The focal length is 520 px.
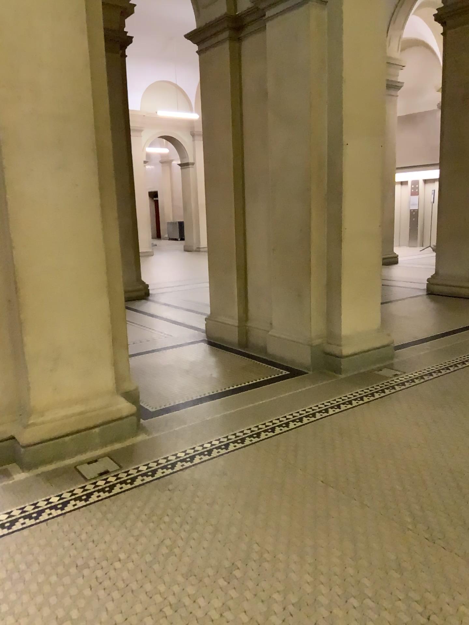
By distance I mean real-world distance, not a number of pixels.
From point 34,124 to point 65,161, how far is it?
25cm

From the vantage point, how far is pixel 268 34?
4.42 metres

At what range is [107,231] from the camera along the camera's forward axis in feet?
10.5

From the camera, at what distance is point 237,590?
1.96 m

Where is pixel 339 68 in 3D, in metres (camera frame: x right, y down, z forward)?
(0.87, -1.94, 4.25)

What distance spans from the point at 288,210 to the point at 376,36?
63.5 inches

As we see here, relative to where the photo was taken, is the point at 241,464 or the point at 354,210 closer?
the point at 241,464

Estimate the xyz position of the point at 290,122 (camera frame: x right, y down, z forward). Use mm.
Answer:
(494, -1587, 4488)

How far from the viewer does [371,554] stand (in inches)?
83.7

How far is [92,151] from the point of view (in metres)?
3.05

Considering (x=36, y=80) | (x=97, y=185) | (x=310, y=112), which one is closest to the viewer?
(x=36, y=80)

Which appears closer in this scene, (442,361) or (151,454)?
(151,454)

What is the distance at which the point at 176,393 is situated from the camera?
4117mm

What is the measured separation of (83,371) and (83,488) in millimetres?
757

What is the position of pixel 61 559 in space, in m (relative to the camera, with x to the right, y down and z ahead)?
(-0.72, 1.06, 2.17)

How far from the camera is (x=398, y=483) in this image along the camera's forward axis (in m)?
2.66

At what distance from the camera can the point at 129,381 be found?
3625 mm

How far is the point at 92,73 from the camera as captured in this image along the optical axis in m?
3.02

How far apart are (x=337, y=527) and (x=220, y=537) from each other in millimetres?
523

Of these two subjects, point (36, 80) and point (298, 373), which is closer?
point (36, 80)

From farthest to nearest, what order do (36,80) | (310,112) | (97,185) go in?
1. (310,112)
2. (97,185)
3. (36,80)

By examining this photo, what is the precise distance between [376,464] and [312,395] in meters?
1.11

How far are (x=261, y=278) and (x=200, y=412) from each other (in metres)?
1.72
